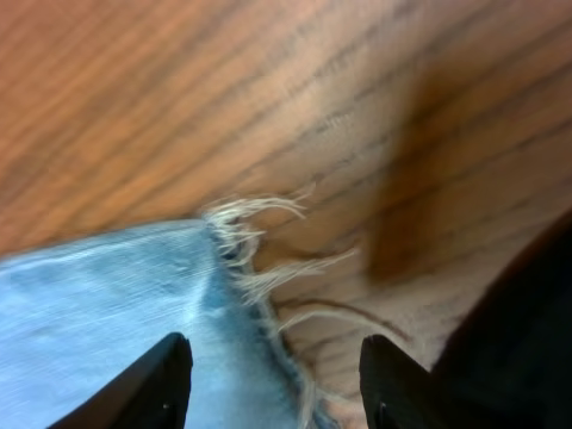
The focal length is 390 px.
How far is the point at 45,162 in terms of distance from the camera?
0.417 ft

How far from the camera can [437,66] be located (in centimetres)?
9.0

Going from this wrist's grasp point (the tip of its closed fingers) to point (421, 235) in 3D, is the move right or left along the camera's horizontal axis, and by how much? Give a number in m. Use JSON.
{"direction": "right", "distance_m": 0.039}

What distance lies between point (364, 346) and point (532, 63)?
74mm

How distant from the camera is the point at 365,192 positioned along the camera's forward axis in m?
0.103

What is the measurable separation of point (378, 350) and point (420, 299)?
0.107ft

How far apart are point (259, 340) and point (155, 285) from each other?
1.58 inches

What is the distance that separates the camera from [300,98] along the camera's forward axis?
3.92 inches

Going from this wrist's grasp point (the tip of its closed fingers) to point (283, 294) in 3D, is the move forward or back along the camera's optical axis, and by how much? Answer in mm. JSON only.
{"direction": "forward", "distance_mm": 25}

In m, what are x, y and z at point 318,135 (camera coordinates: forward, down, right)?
(0.101, -0.021, 0.009)

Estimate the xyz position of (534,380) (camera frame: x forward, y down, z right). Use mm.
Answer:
(100, 42, 63)

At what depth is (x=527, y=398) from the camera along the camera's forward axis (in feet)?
0.333

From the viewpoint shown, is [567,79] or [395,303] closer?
[567,79]

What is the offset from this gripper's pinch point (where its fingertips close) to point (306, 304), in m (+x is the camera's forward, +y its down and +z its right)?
(0.024, -0.007, 0.009)

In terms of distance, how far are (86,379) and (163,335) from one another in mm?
50

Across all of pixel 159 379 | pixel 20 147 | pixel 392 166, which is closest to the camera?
pixel 159 379

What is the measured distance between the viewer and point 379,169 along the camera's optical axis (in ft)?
0.329

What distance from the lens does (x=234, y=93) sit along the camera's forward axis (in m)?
0.104

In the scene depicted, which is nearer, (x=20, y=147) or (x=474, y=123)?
(x=474, y=123)

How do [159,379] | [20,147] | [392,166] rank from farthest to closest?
[20,147], [392,166], [159,379]

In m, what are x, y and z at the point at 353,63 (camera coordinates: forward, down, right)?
(0.094, -0.037, 0.016)

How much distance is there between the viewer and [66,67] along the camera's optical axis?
114 millimetres

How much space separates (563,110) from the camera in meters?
0.086

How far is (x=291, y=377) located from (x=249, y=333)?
2.1 cm

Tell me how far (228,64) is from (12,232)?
0.107 meters

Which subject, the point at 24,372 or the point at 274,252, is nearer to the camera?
the point at 274,252

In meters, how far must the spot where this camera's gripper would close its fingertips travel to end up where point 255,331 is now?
0.033
